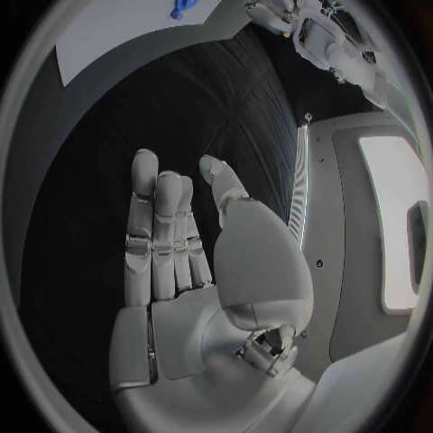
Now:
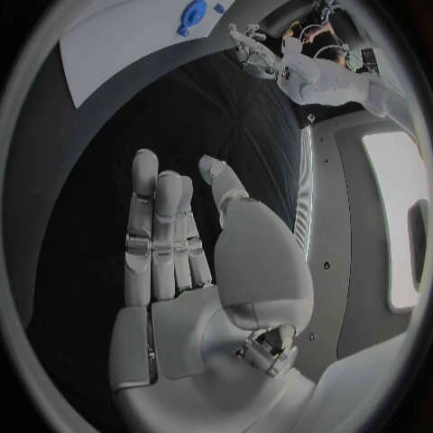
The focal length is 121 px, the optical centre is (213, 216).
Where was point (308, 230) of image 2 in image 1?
[301, 229]
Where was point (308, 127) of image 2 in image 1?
[305, 126]
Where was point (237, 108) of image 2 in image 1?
[234, 101]
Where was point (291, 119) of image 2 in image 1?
[289, 117]
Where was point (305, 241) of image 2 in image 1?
[299, 239]
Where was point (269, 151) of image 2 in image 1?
[265, 146]
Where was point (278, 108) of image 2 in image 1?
[275, 105]
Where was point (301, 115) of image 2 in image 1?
[299, 114]
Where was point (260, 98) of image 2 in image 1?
[257, 94]
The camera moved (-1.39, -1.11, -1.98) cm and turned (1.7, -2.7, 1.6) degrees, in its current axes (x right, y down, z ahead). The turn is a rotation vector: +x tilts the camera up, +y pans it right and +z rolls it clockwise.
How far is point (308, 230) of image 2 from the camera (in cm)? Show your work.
Same point in image 1: (301, 229)
Lens distortion: too large to triangulate
Depth by eye ≈ 116.7 cm
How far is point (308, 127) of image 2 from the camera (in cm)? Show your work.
Same point in image 1: (305, 126)
Lens distortion: too large to triangulate
Depth by eye ≈ 187.3 cm
